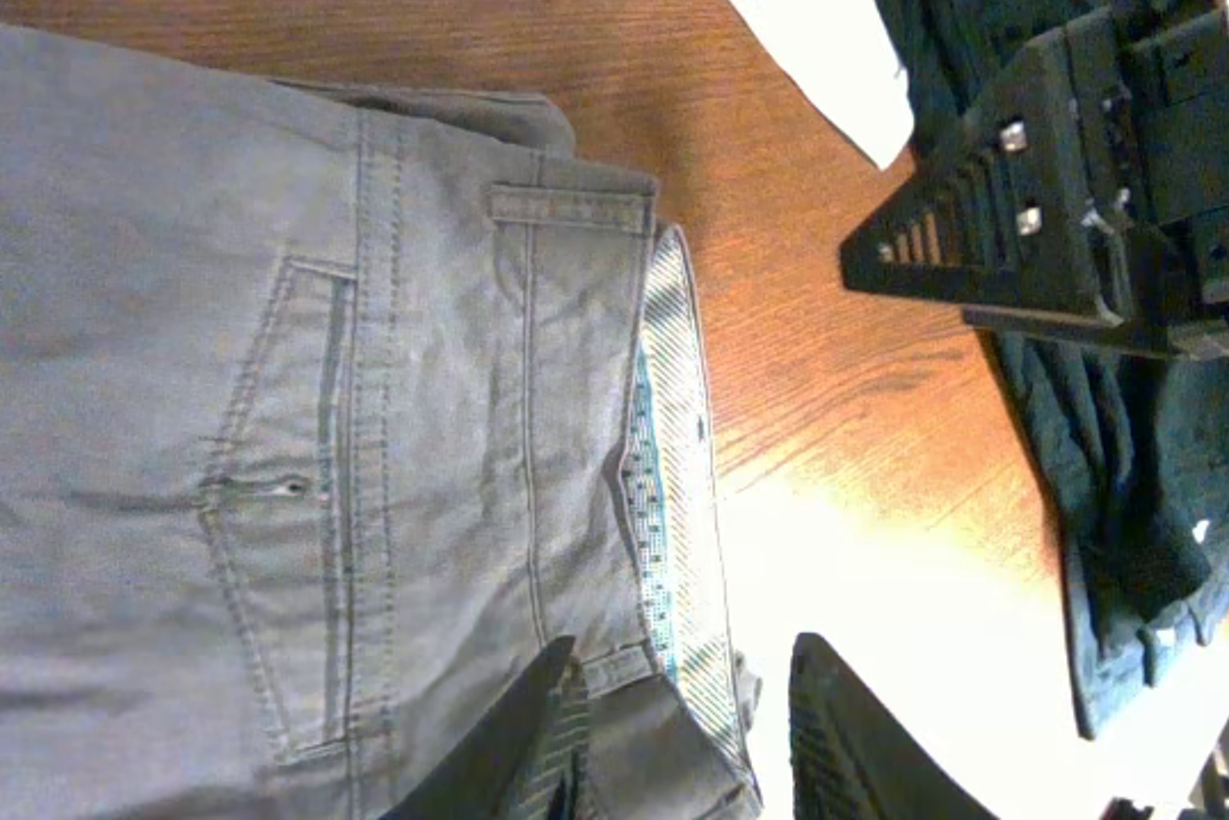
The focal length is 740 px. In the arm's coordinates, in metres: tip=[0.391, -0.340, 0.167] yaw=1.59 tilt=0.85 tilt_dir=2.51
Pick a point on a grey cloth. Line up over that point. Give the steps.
Grey cloth: at (304, 284)
Going straight down, the gripper lands at: (399, 600)
Error right in the image ≈ -0.033 m
Error up in the image ≈ 0.089 m
Image right, in the arm's axes = (cos(yaw), sin(yaw)) = (cos(1.59), sin(1.59)) = (-0.019, 1.000)
Image up, in the arm's axes = (-sin(yaw), cos(yaw)) = (-1.000, -0.019)
Move = error right × image right + error up × image up = -0.033 × (-0.019, 1.000) + 0.089 × (-1.000, -0.019) = (-0.088, -0.035) m
New position = tip + move = (0.391, -0.340) + (-0.088, -0.035) = (0.303, -0.375) m
Distance to move = √((-0.088)² + (-0.035)²) = 0.095 m
Lined up before moving (within 0.02 m)? 0.095 ≥ 0.02, so no
